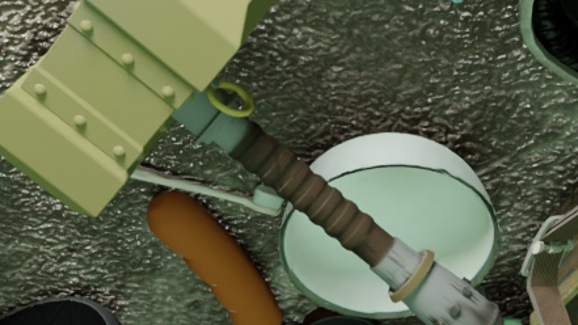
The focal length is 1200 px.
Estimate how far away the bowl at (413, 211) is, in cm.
85.3
